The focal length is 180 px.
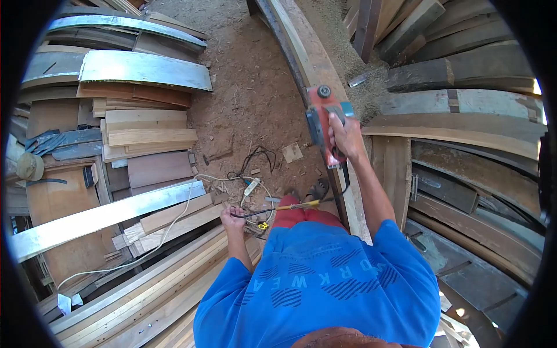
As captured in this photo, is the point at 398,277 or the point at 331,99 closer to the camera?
the point at 398,277

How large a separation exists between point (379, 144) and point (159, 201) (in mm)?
1531

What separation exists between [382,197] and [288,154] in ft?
3.31

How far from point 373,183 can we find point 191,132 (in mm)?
1463

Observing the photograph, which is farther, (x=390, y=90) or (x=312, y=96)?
(x=390, y=90)

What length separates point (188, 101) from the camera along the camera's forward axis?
1.35 metres

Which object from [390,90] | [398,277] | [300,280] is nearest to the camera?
[398,277]

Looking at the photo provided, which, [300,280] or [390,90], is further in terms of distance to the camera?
[390,90]

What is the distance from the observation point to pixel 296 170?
4.460 feet

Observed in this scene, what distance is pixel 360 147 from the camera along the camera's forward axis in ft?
1.35

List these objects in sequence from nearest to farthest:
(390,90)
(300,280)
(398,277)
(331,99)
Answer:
(398,277) < (300,280) < (331,99) < (390,90)

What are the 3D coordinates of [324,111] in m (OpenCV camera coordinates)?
(0.130, -0.189, 0.477)

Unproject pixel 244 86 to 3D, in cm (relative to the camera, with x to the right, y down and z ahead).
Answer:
(-28.6, -75.2, 133.8)

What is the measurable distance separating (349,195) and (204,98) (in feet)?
4.57

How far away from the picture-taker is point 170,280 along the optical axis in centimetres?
76.9

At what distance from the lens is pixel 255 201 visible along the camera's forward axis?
54.28 inches

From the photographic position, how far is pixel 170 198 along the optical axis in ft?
3.82

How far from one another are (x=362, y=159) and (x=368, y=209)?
0.13 m

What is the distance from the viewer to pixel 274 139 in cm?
134.3

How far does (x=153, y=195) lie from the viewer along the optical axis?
3.350 feet

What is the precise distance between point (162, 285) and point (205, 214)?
655mm

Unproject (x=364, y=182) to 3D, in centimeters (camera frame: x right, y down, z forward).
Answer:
(21.2, 1.4, 41.0)

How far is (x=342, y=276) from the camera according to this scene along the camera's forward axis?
250mm
